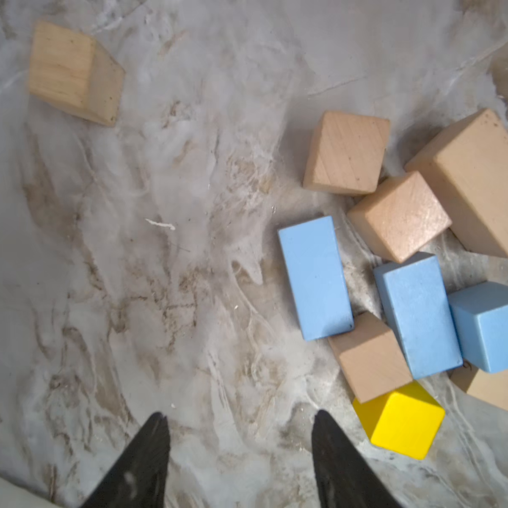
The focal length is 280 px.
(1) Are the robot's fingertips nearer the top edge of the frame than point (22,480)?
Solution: yes
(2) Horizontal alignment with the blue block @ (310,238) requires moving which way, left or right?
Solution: right
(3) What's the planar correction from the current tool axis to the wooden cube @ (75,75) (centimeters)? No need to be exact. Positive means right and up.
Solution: -8, 10
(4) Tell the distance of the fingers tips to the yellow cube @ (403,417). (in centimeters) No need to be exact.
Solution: 10
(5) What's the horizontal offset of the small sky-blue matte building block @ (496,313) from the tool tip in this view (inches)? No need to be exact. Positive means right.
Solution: 5
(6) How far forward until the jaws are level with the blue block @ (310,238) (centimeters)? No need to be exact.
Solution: 8
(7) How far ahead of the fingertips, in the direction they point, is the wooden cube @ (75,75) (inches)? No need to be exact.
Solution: 4
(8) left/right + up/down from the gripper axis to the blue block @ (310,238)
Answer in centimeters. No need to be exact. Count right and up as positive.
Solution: 4, 3
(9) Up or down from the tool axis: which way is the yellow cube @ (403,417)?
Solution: down
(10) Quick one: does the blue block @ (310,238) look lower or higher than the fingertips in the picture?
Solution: higher
